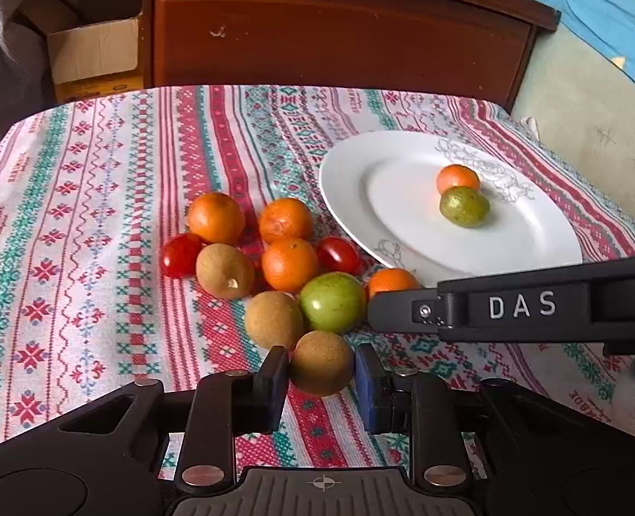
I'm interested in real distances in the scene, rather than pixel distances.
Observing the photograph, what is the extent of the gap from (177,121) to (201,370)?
240 mm

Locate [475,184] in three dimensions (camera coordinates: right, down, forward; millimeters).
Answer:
(116, -54, 285)

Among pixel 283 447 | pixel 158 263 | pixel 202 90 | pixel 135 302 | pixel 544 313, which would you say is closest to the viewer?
pixel 544 313

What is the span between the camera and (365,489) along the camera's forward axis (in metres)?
0.058

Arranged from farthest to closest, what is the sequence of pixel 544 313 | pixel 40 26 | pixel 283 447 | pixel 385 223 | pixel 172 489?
pixel 40 26 → pixel 385 223 → pixel 283 447 → pixel 544 313 → pixel 172 489

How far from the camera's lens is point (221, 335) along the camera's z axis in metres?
0.191

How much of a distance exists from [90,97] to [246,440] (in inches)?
19.80

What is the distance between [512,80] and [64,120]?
1.689 ft

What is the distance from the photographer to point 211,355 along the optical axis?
0.594ft

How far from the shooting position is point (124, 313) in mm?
184

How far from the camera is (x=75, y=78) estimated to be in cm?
42.3

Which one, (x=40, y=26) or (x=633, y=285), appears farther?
(x=40, y=26)

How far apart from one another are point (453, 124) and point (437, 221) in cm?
19.6

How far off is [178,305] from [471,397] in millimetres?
152

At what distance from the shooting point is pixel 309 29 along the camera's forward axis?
36.2 cm

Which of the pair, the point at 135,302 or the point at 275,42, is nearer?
the point at 135,302

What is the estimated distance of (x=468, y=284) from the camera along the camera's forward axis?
0.360 ft

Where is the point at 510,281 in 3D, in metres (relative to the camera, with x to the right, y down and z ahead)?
(0.050, 0.006, 0.098)

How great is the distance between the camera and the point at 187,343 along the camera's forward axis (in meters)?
0.184

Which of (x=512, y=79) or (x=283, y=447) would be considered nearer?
(x=283, y=447)

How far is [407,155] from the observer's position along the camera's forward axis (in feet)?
1.097

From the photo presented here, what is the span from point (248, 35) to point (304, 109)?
92 millimetres

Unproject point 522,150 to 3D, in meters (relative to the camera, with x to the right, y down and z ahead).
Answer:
(0.223, -0.117, 0.401)
